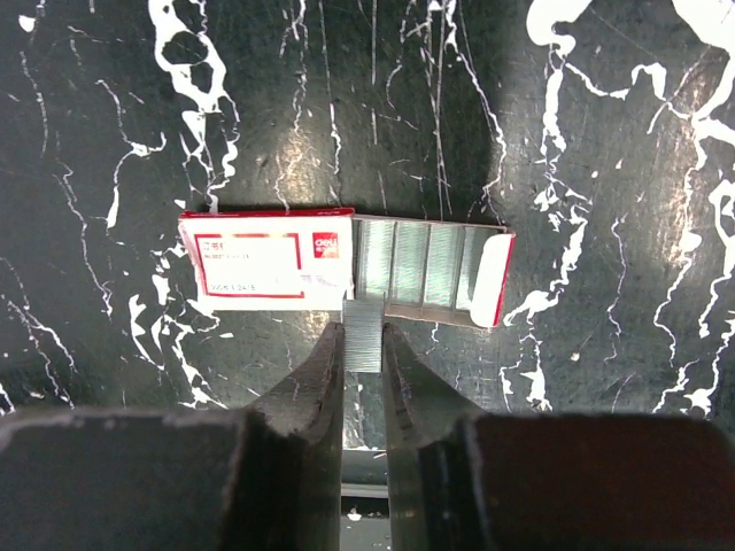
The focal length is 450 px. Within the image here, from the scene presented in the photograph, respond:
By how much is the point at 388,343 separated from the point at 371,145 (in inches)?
3.08

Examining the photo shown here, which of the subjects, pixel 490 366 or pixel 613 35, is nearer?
pixel 613 35

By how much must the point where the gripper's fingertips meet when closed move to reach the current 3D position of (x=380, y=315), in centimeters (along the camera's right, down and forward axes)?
(0.5, -0.8, 0.3)

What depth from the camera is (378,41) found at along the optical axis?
15.2 cm

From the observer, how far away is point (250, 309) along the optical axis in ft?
0.61

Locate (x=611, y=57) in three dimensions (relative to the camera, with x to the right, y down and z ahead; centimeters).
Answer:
(7.7, -7.2, 14.3)

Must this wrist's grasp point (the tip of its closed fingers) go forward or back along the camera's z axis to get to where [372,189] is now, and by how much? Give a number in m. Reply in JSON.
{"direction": "forward", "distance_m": 0.022}

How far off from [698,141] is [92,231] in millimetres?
239

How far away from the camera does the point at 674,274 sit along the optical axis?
0.546ft

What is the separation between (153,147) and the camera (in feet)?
0.58

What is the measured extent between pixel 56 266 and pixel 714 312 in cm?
28.0

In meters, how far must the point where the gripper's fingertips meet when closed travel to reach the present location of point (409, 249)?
0.04

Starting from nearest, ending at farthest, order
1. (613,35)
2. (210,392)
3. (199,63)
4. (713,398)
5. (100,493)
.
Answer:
(100,493) < (613,35) < (199,63) < (713,398) < (210,392)

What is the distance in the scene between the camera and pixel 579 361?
185mm

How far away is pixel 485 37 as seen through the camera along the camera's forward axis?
0.481ft

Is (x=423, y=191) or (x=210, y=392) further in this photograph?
(x=210, y=392)

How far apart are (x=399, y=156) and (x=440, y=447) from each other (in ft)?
0.45

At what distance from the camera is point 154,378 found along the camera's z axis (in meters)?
0.22

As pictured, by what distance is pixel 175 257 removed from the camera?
19.5cm

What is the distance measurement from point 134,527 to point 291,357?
0.18 meters

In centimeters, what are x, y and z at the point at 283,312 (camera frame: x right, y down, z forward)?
(-3.9, 1.4, 19.7)

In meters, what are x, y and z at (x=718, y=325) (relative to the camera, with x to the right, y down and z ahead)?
(0.133, 0.017, 0.171)

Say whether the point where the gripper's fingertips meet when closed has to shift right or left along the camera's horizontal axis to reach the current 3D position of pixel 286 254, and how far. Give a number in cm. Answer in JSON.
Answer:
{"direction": "left", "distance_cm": 3.1}

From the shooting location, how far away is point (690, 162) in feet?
0.50

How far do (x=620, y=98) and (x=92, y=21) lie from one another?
0.618 feet

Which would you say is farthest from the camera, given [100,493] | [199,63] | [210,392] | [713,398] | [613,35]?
[210,392]
